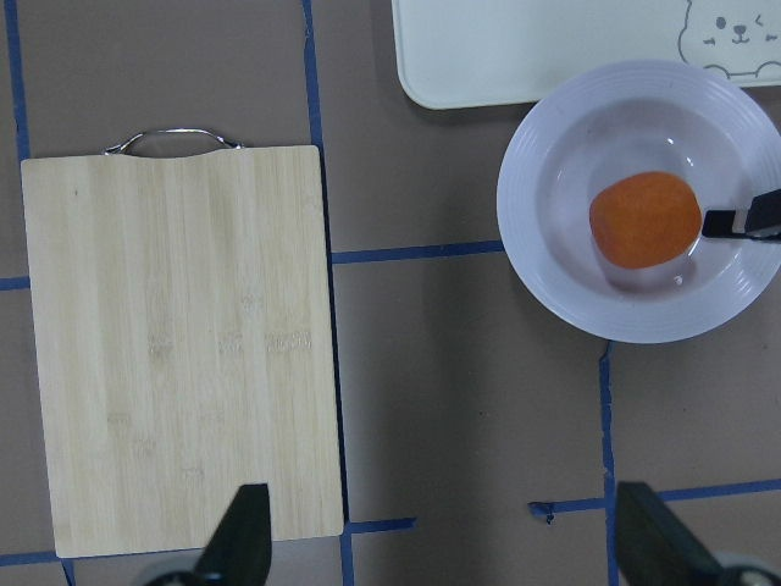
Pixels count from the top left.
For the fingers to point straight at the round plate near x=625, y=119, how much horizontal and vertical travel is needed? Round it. right 17 cm, up 17 cm
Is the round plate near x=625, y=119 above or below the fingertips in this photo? above
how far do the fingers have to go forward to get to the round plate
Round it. 32 cm
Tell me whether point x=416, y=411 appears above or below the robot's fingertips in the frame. above
